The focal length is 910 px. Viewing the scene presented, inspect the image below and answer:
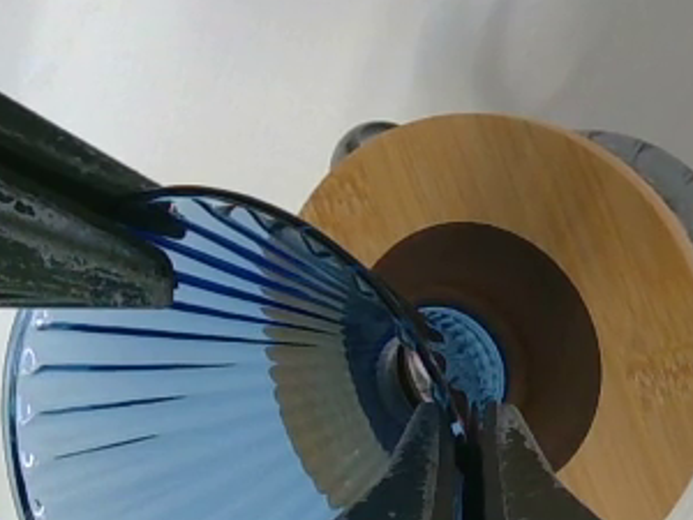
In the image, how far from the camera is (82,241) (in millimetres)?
145

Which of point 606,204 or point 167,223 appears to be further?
point 606,204

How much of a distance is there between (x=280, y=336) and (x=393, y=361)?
0.028 m

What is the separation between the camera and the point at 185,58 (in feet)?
1.299

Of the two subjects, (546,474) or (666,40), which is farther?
(666,40)

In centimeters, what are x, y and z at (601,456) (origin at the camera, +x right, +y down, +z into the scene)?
(6.0, 4.6, 20.4)

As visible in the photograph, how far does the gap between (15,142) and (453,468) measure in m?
0.079

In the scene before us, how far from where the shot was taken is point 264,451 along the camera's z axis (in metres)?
0.184

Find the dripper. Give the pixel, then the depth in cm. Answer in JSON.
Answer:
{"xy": [169, 419], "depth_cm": 18.0}

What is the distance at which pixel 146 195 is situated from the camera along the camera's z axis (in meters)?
0.151

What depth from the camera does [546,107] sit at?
311 mm

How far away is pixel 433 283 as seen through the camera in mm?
219

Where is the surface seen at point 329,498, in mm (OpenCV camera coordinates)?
(-3, 49, 185)

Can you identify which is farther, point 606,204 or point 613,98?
point 613,98

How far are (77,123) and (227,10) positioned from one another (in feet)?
0.323

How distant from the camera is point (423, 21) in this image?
33.4 cm

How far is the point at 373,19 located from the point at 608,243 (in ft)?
0.576

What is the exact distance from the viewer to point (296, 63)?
36.6 centimetres
